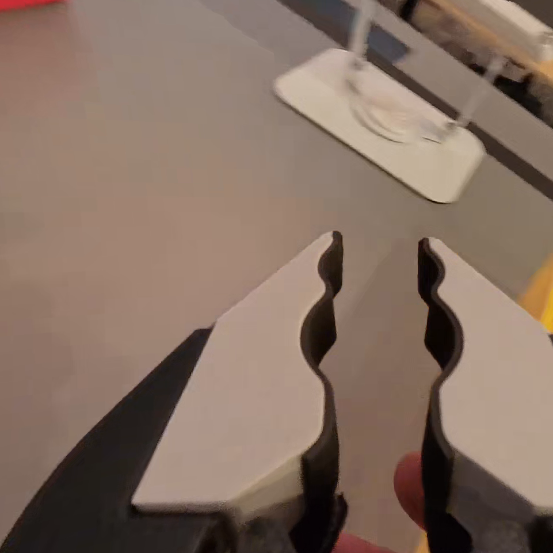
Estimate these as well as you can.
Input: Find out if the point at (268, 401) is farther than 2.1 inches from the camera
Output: Yes.
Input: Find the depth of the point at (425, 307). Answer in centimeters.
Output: Approximately 38.1 centimeters.
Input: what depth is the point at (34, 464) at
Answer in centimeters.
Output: Approximately 26.6 centimeters.
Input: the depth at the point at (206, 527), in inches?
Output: Approximately 2.5 inches.
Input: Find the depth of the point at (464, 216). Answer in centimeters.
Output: Approximately 46.7 centimeters.
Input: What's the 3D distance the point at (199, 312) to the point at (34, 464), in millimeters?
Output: Approximately 120 millimeters.
